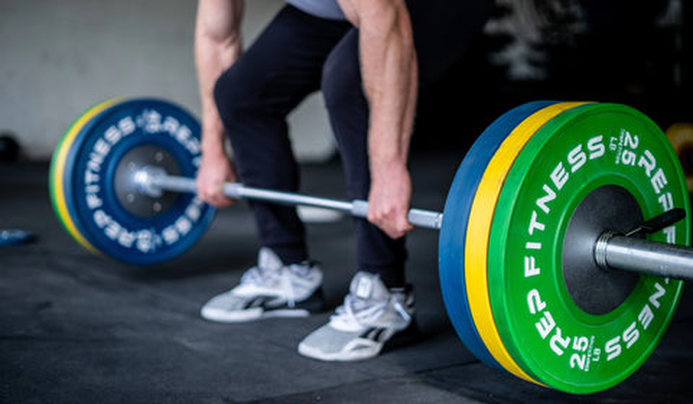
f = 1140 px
| the white sneaker @ column 269, row 292 maximum length | 0.27m. |
| the weight plate stack @ column 562, row 240 maximum length | 0.47m. |
| the sneaker sole @ column 251, row 315 or the weight plate stack @ column 562, row 240 in front | The weight plate stack. |
| the white sneaker @ column 269, row 292 observed depth | 2.46m. |
